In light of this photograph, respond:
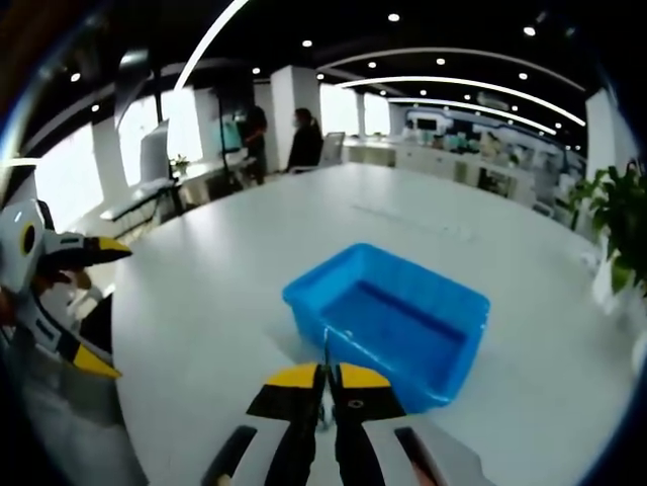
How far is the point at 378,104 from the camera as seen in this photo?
4.358 metres

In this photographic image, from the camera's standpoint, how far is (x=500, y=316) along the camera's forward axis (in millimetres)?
202

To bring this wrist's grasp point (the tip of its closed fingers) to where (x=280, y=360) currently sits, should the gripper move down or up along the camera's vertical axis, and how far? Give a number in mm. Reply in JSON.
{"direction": "down", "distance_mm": 37}

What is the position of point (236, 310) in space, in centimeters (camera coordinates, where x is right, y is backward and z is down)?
(-11.3, -24.7, 6.4)

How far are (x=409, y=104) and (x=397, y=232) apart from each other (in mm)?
5599

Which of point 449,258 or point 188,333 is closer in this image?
point 188,333

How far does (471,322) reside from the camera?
17.7 cm

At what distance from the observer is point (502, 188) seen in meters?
2.729

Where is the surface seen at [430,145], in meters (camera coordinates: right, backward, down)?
(1.961, -3.299, -2.144)

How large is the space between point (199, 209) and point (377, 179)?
2.177 ft

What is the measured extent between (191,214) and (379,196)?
23.75 inches

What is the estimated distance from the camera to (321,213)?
0.496 meters

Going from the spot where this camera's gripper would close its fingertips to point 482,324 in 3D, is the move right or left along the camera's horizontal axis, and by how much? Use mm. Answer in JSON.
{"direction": "right", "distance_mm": 130}

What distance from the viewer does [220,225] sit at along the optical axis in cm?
48.5

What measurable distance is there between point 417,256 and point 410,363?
0.640 feet

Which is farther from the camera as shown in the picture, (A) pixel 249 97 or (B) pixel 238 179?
(B) pixel 238 179

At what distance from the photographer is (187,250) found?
388mm

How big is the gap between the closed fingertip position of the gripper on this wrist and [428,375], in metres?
0.107

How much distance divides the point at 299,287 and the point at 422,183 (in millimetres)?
732

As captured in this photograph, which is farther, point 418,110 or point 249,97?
point 418,110

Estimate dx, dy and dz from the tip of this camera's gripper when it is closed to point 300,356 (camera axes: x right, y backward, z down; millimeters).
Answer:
(-29, -67, 33)

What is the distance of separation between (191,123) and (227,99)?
2.525 m

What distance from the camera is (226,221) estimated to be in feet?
1.660

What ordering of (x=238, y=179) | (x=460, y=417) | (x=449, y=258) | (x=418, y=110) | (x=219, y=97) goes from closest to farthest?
(x=460, y=417)
(x=449, y=258)
(x=219, y=97)
(x=238, y=179)
(x=418, y=110)

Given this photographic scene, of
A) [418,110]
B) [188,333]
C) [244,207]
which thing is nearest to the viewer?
[188,333]

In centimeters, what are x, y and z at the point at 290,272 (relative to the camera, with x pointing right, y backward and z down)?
(-5.2, -30.9, 2.0)

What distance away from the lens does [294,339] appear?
21.1 centimetres
